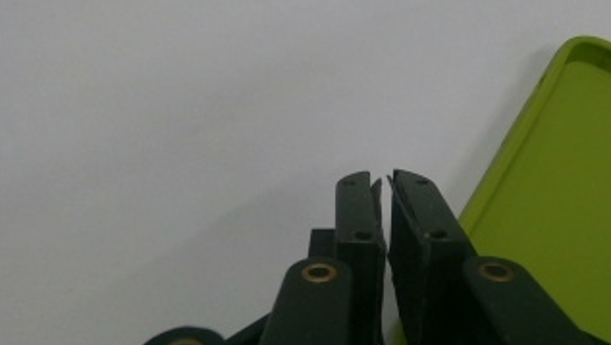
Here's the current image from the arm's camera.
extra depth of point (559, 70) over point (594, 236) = 3.0 cm
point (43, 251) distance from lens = 12.9 cm
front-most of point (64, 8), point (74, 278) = Point (74, 278)
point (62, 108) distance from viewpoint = 15.7 cm
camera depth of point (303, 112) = 15.6 cm
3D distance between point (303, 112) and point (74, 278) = 9.0 cm
